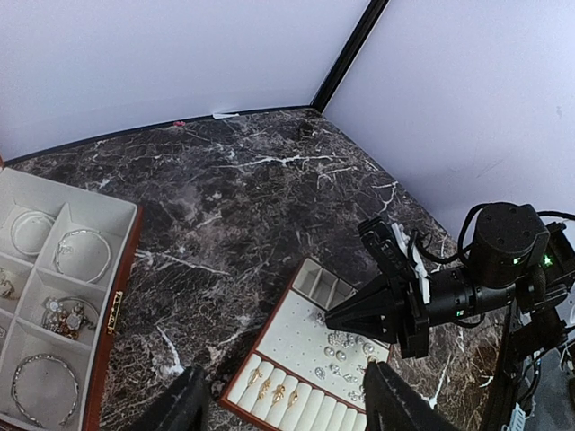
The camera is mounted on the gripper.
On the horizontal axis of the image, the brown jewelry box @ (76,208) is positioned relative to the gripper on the left.
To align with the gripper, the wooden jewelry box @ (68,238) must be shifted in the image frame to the right.
